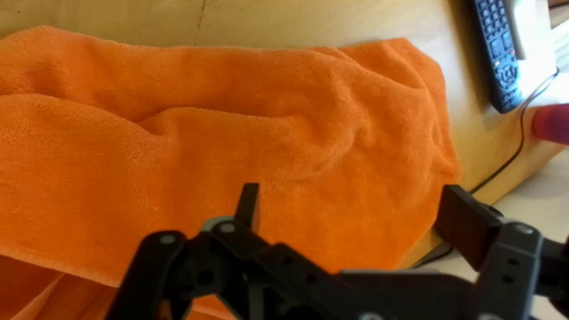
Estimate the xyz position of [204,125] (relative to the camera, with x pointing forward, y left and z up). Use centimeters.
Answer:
(28.7, 6.9, 2.9)

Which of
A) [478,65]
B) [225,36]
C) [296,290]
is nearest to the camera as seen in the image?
[296,290]

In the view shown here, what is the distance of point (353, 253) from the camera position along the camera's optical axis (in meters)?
0.34

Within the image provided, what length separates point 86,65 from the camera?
27.0 centimetres

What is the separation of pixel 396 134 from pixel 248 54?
162 millimetres

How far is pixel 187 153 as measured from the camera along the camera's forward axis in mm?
287

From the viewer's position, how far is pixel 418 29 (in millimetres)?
410

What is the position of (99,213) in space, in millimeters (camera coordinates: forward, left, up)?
(257, 142, -41)

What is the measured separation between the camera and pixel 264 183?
293mm

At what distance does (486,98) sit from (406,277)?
0.47 m

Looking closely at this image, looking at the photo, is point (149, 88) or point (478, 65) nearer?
point (149, 88)

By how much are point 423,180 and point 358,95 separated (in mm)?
126

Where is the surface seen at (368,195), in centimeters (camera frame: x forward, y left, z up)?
(34.4, -8.7, -3.7)

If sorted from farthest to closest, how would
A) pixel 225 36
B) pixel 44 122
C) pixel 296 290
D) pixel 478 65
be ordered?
pixel 478 65 > pixel 225 36 > pixel 44 122 > pixel 296 290

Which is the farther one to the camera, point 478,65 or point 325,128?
point 478,65

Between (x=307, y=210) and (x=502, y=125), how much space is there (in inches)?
14.42

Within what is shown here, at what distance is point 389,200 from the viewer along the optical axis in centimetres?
35.3

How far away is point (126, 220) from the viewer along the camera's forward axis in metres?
0.26

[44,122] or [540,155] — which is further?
[540,155]

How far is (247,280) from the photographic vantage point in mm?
97

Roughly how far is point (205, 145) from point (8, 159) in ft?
0.44

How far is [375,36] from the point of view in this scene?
0.39 meters

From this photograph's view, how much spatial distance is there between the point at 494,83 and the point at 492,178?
14.6 cm
